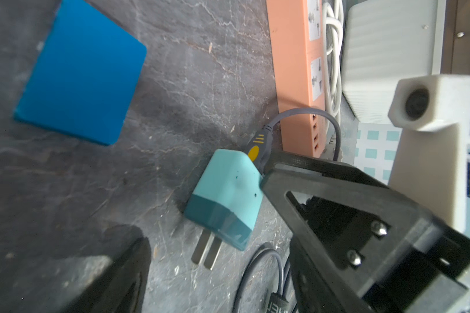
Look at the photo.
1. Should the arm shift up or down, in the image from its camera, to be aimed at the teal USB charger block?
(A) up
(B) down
A
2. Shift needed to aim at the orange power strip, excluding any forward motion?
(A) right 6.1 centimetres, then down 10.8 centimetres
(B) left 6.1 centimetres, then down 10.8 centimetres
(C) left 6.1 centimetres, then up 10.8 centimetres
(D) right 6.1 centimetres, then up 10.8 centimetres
D
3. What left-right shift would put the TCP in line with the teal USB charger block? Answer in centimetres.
Right 0.4 centimetres.
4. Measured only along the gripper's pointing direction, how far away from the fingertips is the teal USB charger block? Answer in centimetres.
1.9 centimetres.
